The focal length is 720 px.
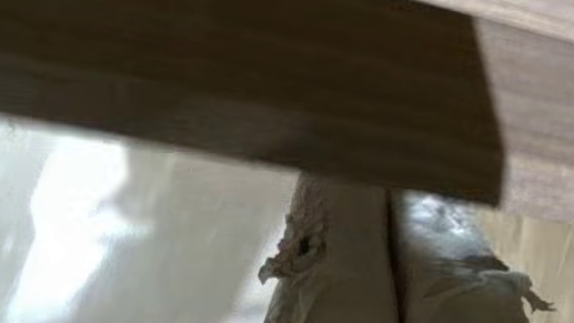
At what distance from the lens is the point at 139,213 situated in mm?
517

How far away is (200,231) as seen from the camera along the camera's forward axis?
52.9cm

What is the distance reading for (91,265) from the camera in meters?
0.518

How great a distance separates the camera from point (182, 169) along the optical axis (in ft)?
1.706

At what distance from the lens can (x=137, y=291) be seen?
1.733ft

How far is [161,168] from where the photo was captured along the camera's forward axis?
0.515 metres

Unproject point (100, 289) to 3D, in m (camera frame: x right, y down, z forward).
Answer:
(-0.136, 0.093, 0.522)

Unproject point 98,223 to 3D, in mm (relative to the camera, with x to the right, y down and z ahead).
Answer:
(-134, 44, 513)

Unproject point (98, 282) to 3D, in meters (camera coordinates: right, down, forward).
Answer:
(-0.137, 0.088, 0.521)

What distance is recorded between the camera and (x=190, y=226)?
0.527 metres

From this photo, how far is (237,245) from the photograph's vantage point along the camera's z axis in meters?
0.537

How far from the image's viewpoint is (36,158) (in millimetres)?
496
